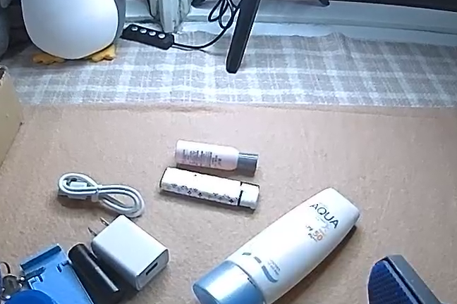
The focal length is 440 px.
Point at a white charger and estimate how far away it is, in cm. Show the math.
Position in the image: (124, 246)
Edges: (103, 228), (157, 274)
Size in pixels = √((157 - 103)² + (274 - 228)²) = 71 px
Actual size ≈ 5.2 cm
Distance = focal length · actual size / size in pixels = 440 · 5.2 / 71 = 32.2 cm
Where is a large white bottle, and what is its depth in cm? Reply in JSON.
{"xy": [288, 250], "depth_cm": 29.0}
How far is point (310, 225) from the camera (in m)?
0.306
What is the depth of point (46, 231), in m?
0.341
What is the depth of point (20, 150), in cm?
41.0
